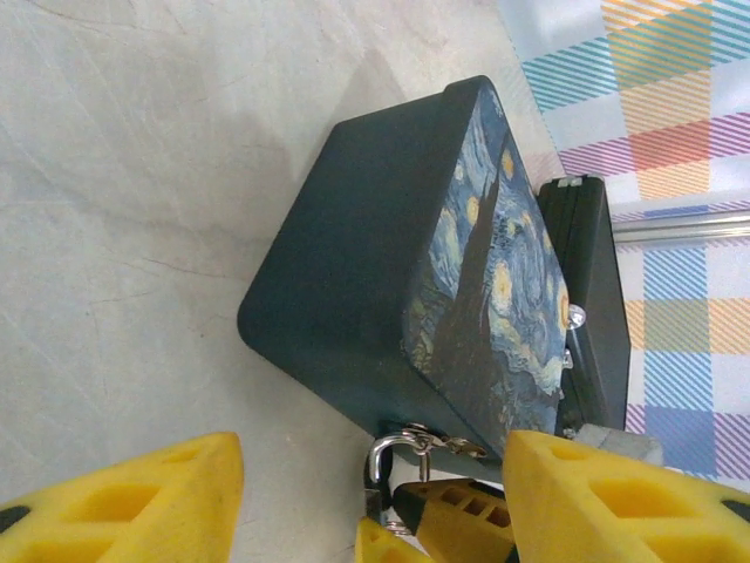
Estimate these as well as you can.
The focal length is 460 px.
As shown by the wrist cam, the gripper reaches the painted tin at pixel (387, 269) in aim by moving up.
